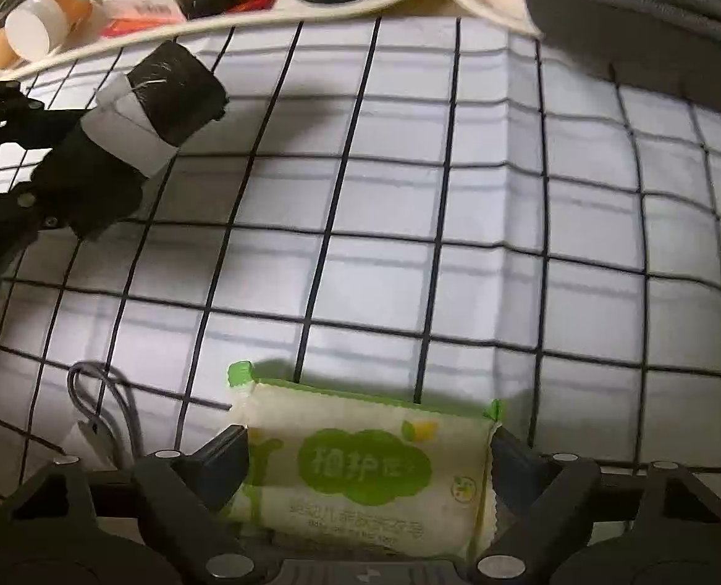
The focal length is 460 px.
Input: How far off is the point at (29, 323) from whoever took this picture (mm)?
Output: Around 206 millimeters.
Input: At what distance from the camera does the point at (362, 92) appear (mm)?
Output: Around 222 millimeters.
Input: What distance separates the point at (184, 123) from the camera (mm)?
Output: Around 168 millimeters.
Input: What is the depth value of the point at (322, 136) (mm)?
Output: Around 215 millimeters.
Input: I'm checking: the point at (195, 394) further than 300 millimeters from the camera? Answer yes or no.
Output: No.
